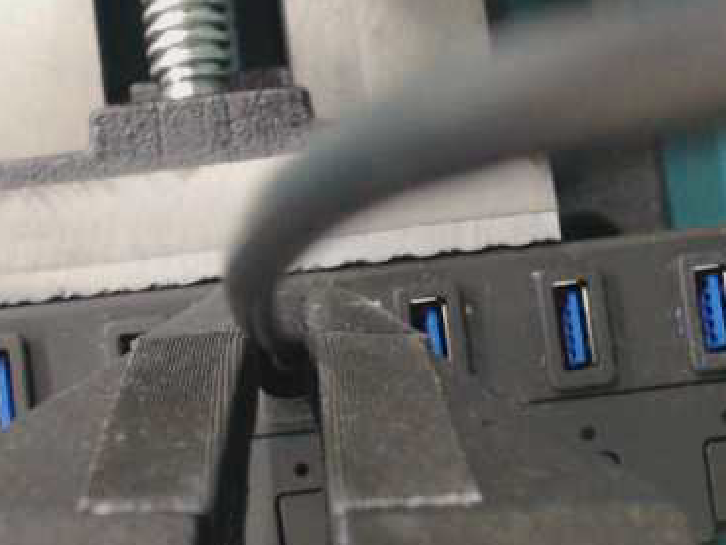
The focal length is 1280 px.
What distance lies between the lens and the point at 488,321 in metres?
0.18

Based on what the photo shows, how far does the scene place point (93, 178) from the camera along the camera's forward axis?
0.19m

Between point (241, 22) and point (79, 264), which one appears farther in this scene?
point (241, 22)

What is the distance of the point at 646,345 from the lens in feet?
0.61

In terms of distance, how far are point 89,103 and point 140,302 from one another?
44 millimetres

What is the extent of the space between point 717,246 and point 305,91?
6.5 centimetres

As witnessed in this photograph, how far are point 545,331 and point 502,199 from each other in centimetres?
2.0

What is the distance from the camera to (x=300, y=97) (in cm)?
19.3

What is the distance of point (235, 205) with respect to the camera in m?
0.18

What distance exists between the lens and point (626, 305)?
0.19 metres

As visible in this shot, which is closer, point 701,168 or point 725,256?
point 725,256

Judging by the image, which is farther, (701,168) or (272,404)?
(701,168)

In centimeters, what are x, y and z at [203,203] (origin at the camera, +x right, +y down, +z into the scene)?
(-2.3, -1.0, 18.4)

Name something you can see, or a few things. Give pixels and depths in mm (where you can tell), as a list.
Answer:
- thin dark-grey cable (622, 61)
- long matte-black hub (622, 427): 185 mm

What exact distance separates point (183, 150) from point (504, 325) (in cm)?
5.4

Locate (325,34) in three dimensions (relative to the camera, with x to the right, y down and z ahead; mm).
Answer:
(-6, -40, 214)

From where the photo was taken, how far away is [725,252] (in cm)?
18.9

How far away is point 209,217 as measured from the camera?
0.18m
